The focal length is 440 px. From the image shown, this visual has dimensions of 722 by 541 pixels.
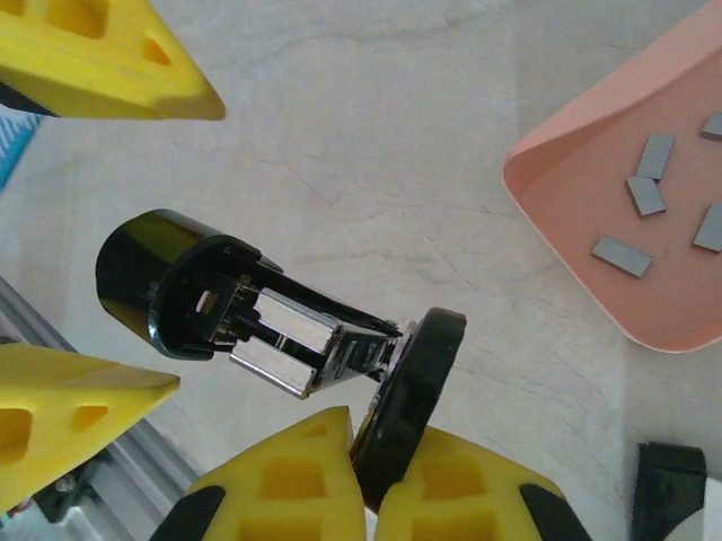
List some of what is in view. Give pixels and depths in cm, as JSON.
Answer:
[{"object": "stapler", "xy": [283, 331], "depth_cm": 8.1}]

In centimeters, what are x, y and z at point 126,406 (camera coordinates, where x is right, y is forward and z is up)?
(-4.9, 9.4, -2.9)

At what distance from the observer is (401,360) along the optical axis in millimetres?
70

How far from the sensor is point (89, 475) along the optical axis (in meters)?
0.359

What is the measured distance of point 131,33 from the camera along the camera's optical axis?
9.0 cm

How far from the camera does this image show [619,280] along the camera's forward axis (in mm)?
241

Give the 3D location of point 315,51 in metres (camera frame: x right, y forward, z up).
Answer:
(-0.034, 0.375, 0.188)

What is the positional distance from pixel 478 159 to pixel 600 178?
2.91 inches

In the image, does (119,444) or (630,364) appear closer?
(630,364)

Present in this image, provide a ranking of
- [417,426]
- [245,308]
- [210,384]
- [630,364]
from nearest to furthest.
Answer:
[417,426] < [245,308] < [630,364] < [210,384]

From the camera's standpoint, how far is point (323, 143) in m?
0.348

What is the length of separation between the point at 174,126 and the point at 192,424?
0.908 feet

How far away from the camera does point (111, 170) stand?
0.449 meters

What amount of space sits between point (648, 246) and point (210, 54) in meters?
0.409

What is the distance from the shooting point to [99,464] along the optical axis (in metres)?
0.360

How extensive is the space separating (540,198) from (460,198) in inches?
1.94

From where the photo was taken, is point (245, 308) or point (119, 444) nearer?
point (245, 308)

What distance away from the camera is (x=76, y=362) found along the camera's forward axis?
0.355ft
